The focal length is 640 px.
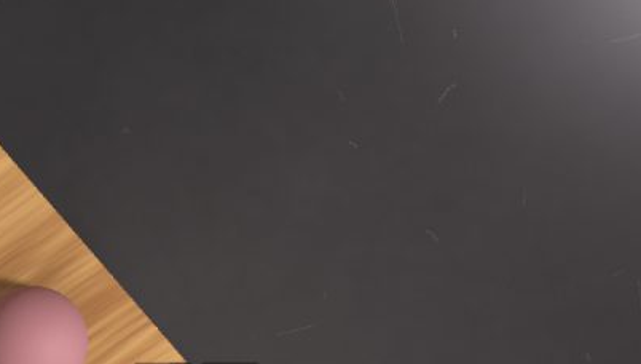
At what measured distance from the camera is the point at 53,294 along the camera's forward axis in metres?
0.224

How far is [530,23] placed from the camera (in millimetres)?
251

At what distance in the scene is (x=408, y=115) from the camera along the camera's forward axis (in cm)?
25.2

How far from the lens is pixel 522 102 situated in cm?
26.1

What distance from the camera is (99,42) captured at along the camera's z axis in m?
0.218
